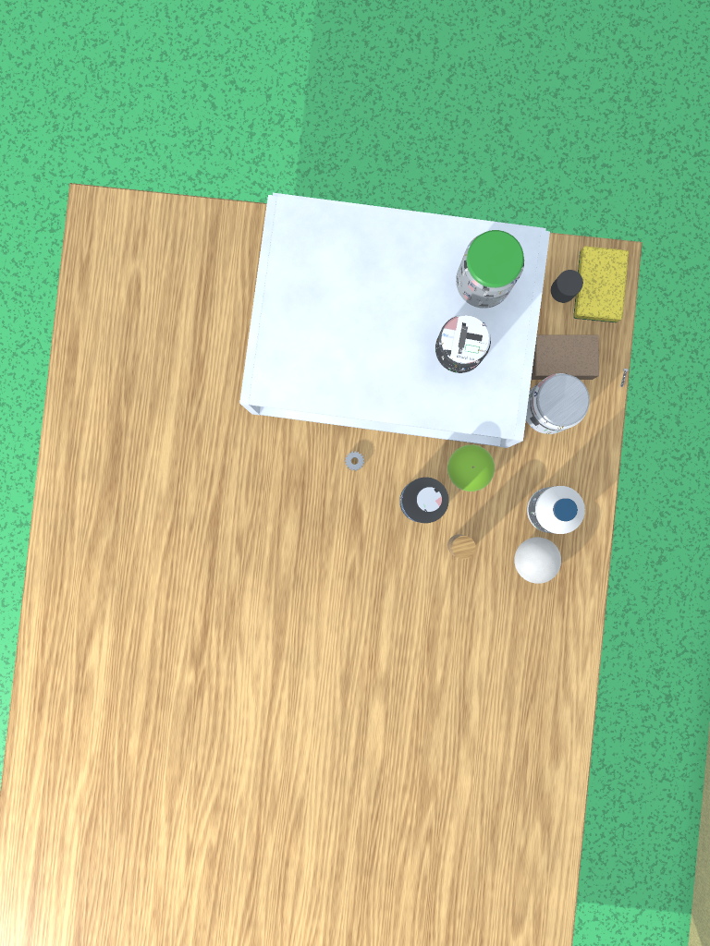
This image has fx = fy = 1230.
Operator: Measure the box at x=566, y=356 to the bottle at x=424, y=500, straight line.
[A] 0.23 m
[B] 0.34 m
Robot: B
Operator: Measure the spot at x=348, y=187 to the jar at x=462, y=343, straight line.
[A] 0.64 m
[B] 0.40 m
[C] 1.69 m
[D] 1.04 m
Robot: D
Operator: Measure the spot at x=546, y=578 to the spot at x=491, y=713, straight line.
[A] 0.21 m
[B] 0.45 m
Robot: A
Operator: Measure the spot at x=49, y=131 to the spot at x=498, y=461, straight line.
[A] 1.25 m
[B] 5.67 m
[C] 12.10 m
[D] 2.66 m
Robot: A
